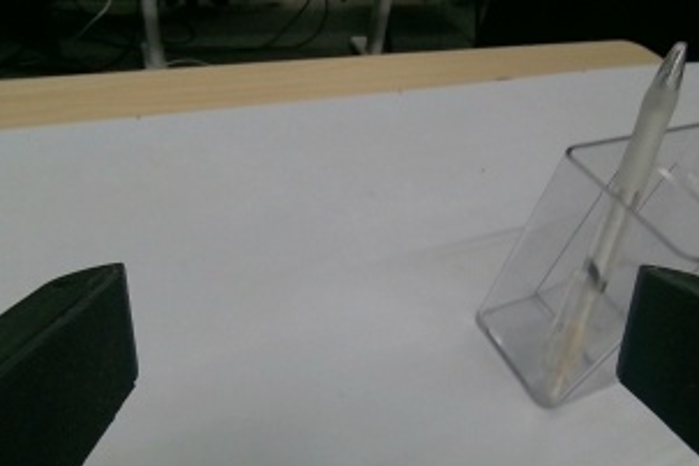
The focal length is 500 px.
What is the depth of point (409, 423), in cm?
21.6
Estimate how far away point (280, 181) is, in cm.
30.9
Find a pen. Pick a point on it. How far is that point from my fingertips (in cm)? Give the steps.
Where the fingertips would meet: pixel (388, 286), depth ≈ 11.2 cm
Pen: pixel (589, 280), depth ≈ 19.4 cm
Ahead = object depth − fingertip depth = 19.4 − 11.2 = 8.2 cm
Right of the fingertips ≈ 8.6 cm
Down from the fingertips ≈ -0.1 cm
Distance = √(ahead² + right² + down²) = √(8.2² + 8.6² + (-0.1)²) = 11.9 cm
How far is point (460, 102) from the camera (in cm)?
40.8
